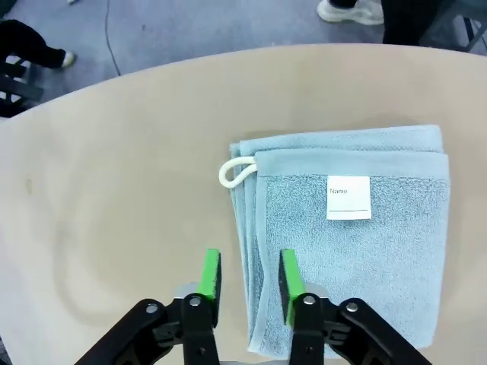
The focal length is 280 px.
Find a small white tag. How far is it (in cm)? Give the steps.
Location: (348, 192)
Edge pixels: (348, 176), (348, 219)
Size in the image = 219 - 176 = 43 px
Actual size ≈ 3.2 cm
Depth = focal length * actual size / size in the image = 280 * 3.2 / 43 = 20.8 cm
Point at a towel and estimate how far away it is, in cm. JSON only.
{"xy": [379, 260], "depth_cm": 19.8}
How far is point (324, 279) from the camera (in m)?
0.207
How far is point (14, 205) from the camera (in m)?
0.300
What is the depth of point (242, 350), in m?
0.235
